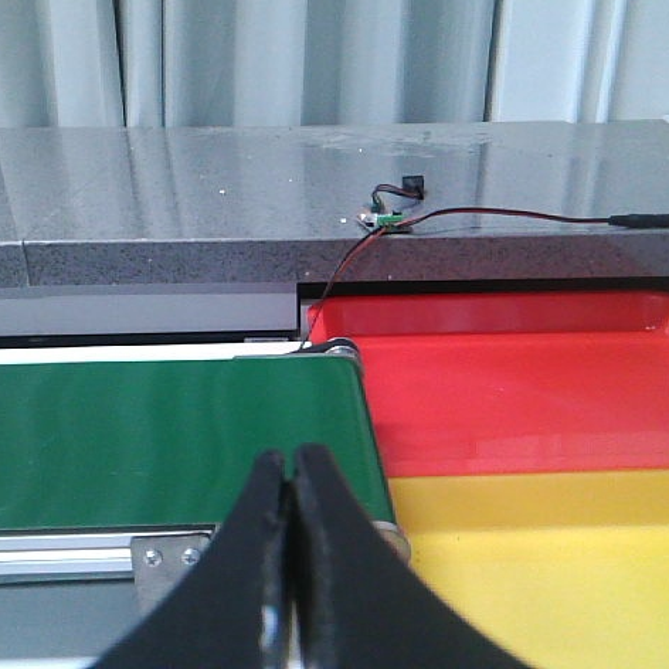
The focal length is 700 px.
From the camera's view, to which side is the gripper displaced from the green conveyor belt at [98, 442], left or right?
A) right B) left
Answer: A
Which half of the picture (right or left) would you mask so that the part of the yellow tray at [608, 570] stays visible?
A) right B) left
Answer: B
